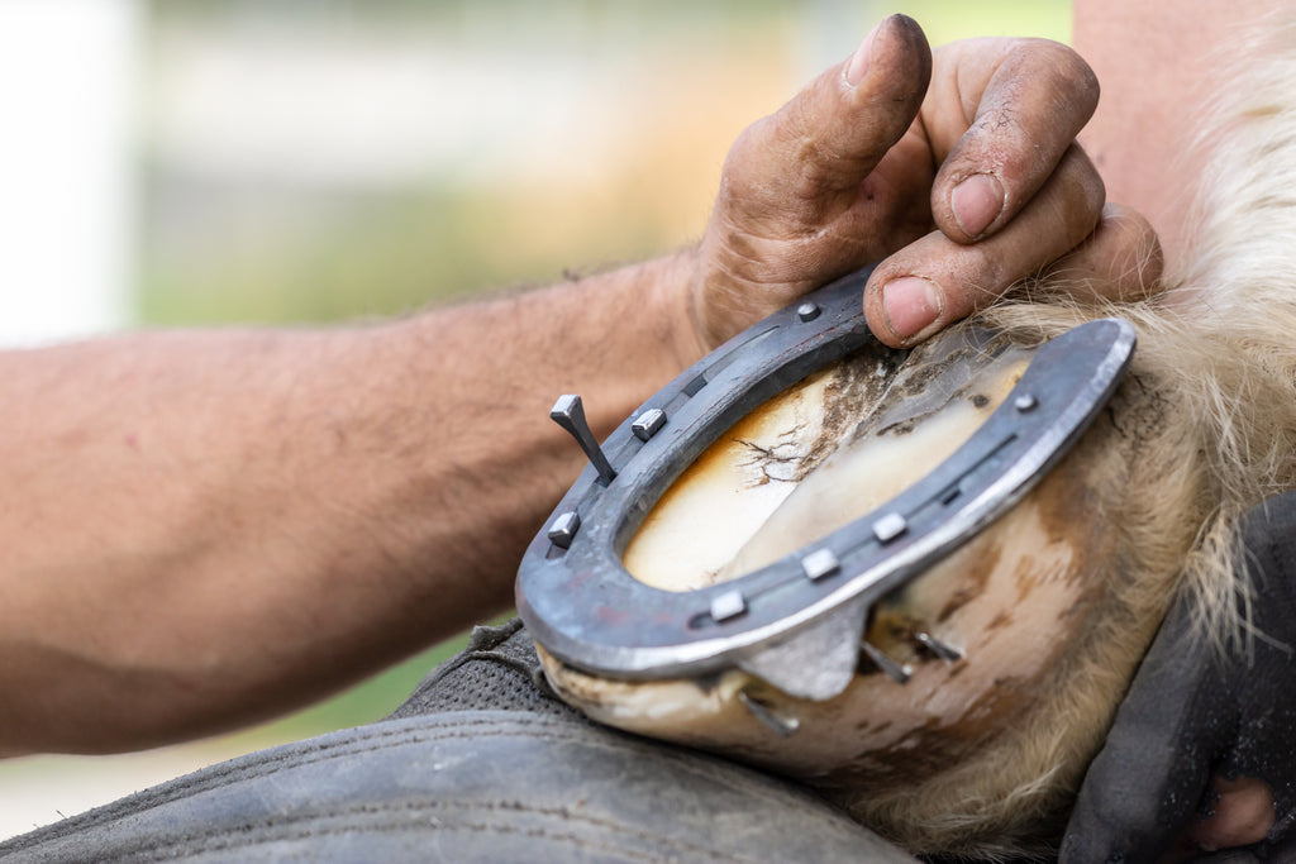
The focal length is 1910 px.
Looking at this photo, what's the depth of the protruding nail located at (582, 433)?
approximately 38.6 cm
